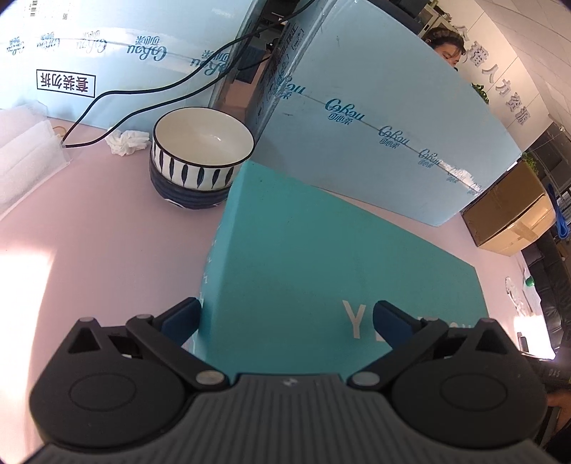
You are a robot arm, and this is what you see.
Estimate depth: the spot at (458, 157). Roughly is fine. About 36 cm.
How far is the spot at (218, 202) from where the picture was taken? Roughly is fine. About 27 cm.
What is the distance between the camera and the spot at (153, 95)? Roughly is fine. About 25 cm.
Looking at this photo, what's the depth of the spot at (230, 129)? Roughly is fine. About 28 cm.
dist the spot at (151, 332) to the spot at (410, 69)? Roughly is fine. About 34 cm.
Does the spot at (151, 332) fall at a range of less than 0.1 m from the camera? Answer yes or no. Yes.
